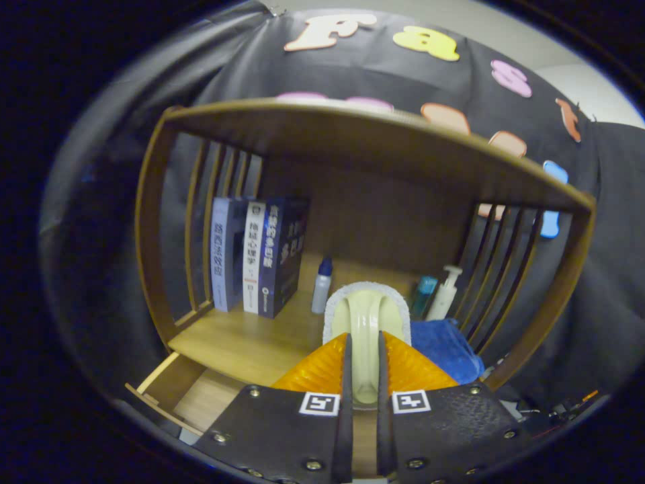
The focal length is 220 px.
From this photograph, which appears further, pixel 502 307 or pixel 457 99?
pixel 457 99

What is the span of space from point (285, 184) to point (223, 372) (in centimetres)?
47.1

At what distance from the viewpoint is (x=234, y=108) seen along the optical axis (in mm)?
180

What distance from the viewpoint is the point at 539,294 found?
18.73 inches

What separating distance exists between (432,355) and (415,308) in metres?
0.200

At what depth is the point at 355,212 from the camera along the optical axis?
50.9 centimetres

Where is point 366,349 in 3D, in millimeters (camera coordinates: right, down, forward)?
(25, 77, 120)

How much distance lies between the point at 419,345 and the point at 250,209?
1.287 ft

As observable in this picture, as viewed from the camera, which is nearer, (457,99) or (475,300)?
(475,300)

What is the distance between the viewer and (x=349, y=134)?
236mm

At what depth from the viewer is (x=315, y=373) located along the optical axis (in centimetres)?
8.8

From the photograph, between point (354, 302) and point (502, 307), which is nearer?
point (354, 302)

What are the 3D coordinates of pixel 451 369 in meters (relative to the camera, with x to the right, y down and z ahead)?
(0.183, 0.223, 0.236)

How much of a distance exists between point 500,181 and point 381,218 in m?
0.299

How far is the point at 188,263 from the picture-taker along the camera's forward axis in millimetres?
332

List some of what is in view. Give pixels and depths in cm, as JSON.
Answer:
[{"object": "small blue-capped bottle", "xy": [322, 286], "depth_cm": 44.9}, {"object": "desk", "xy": [240, 339], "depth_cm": 33.8}, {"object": "pale brush", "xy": [366, 310], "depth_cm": 14.6}, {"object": "blue cloth", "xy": [445, 348], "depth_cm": 28.6}]

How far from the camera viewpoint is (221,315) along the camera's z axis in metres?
0.393

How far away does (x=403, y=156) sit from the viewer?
0.907ft
